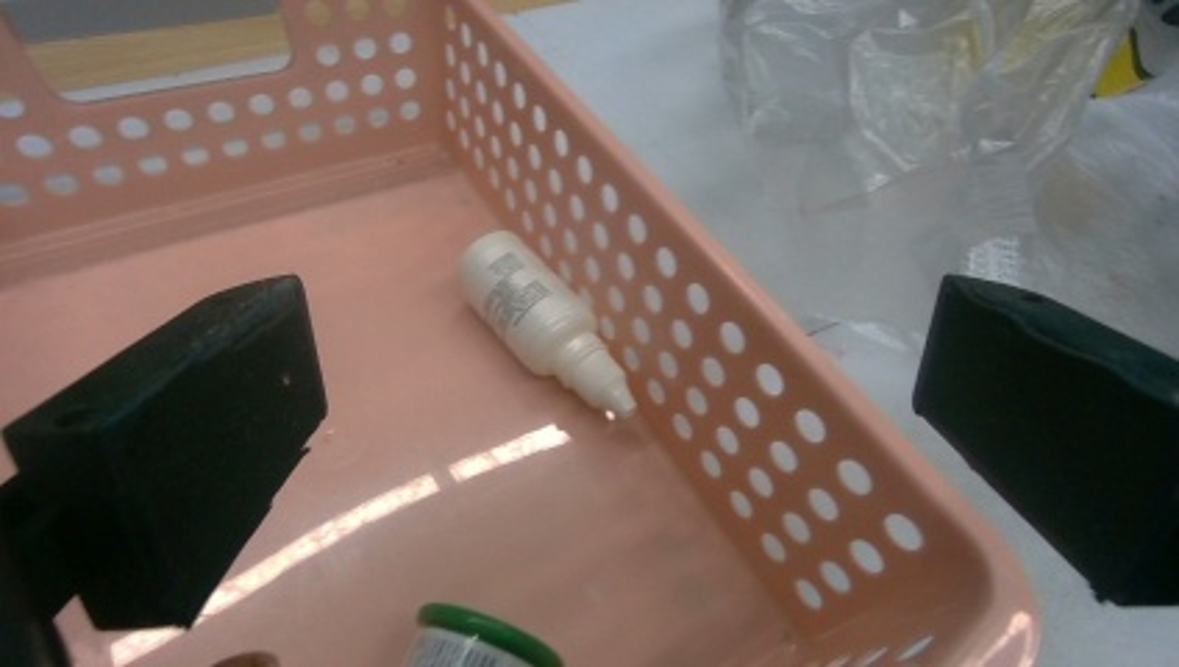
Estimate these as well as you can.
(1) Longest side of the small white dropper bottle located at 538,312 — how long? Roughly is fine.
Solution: Roughly 0.08 m.
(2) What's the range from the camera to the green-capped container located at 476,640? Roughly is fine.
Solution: Roughly 0.14 m.
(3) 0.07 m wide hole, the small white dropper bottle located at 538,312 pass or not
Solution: Yes.
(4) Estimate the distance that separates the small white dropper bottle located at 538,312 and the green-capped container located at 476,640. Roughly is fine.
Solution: Roughly 0.10 m.
